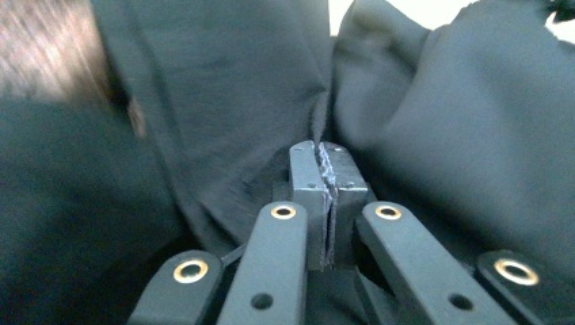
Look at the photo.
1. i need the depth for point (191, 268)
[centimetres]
6.1 centimeters.
